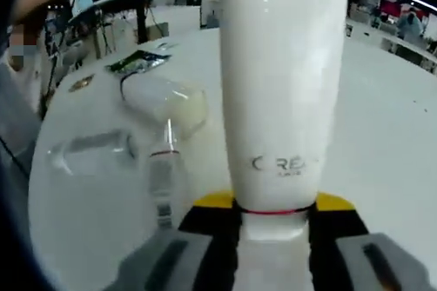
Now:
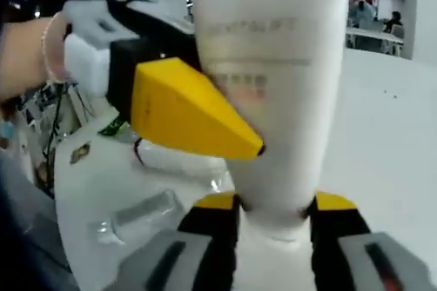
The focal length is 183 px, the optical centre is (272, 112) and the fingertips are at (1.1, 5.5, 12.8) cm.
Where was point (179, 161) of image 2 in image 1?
[151, 101]
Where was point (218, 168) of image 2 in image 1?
[188, 119]
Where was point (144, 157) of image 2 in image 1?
[126, 92]
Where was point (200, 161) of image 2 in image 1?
[169, 104]
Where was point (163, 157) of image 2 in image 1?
[139, 94]
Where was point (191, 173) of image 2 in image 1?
[159, 116]
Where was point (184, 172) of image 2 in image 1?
[153, 114]
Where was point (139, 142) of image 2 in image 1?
[128, 76]
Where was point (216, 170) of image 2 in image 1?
[183, 121]
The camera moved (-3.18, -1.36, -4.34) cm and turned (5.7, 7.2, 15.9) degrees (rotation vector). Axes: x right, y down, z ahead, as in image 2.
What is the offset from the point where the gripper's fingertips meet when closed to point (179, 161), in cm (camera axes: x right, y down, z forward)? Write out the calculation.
Match in image 1: (151, 101)
Lens distortion: too large to triangulate
Depth by eye: about 18.3 cm
Right of the camera: about -10.5 cm
Down from the camera: about 5.6 cm
From the fingertips = (right, down, depth) - fingertips = (-10.5, 5.6, 18.3) - (1.1, 5.5, 12.8) = (-11.6, 0.1, 5.5) cm
Is that point where the fingertips would close? no
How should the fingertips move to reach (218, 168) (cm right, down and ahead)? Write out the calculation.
Match in image 1: (188, 119)
Lens distortion: small
With the camera's turn undone = (188, 119) rotated by (-5.7, -7.2, -15.9) degrees = (165, 166)
Parallax in x = 165 - 218 = -53 px
Pixels from centre = 165 - 272 = -107 px
Depth = (focal length * move right - pixels from centre * move ahead) / parallax = (183 * (-3.18) - (-107) * (-4.34)) / (-53) = (-581.94 - 464.38) / (-53) = -1046.32 / (-53) = 19.7 cm
Right of the camera: about -6.2 cm
Down from the camera: about 6.5 cm
From the fingertips = (right, down, depth) - fingertips = (-6.2, 6.5, 19.7) - (1.1, 5.5, 12.8) = (-7.3, 1.0, 6.9) cm
Is that point where the fingertips would close? no
